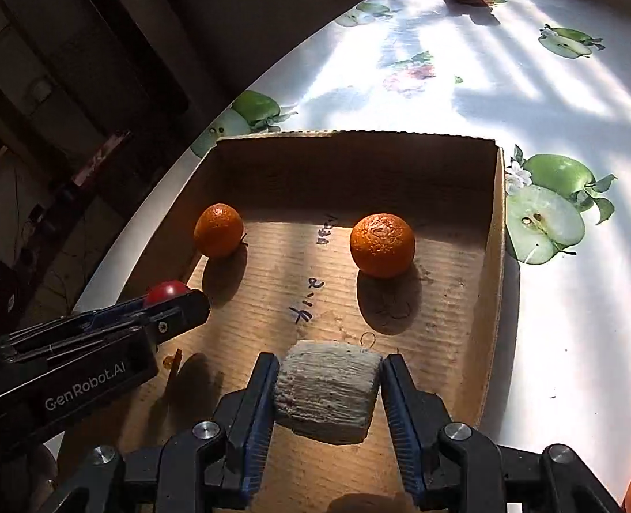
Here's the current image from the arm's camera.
Can you tell me whether the spot at column 549, row 136 or the spot at column 386, row 6 is closer to the camera? the spot at column 549, row 136
Can you tell me whether the spot at column 342, row 377 or the spot at column 570, row 175 is closer to the camera? the spot at column 342, row 377
Can you tell me whether the spot at column 320, row 20 or the spot at column 132, row 80 is closer to the camera? the spot at column 320, row 20
What is the Euclidean distance between the spot at column 549, row 136 and the spot at column 320, row 20 (inches)? 55.6 inches
In this picture, how far from the camera is the spot at column 584, row 370 (inches)? 4.8 inches
What's the distance between the spot at column 342, row 377 and the spot at column 584, row 370 (inches)? 4.7 inches
